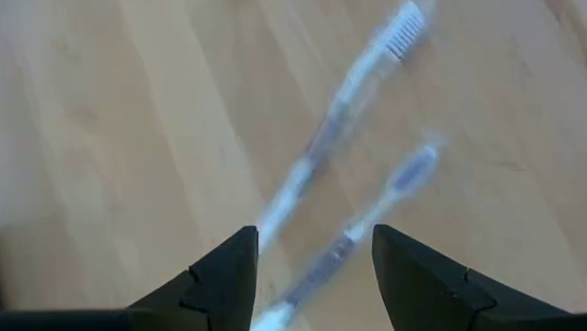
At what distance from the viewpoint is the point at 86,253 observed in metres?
0.231

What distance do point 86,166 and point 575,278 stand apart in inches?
11.84

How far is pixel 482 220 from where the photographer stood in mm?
185

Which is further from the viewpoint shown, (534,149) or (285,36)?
(285,36)

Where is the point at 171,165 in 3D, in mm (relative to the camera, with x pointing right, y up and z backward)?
(-81, 0, -225)

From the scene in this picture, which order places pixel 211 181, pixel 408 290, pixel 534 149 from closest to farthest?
pixel 408 290
pixel 534 149
pixel 211 181

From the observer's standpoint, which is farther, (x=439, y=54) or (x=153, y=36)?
(x=153, y=36)

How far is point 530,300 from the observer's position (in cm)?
6.2

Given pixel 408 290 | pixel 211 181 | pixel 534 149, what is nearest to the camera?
pixel 408 290

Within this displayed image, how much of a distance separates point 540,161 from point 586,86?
4.4cm

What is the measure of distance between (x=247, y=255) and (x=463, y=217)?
14.5 cm

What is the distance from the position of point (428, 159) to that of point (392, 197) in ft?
0.094

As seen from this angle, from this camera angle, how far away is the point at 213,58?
0.750 feet

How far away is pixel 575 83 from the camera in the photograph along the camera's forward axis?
0.184 metres

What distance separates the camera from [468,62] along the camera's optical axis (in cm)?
19.6

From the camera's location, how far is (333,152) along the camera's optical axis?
0.673 feet

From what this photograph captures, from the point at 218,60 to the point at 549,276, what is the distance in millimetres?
224

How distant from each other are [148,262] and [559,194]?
24.1 cm

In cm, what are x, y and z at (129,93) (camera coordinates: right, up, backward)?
(-11.6, 5.1, -23.9)

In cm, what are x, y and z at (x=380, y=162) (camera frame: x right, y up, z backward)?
(4.9, 0.2, -19.9)

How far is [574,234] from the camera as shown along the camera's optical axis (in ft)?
0.575

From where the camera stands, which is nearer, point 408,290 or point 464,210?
point 408,290

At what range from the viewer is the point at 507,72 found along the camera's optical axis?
19.1 centimetres
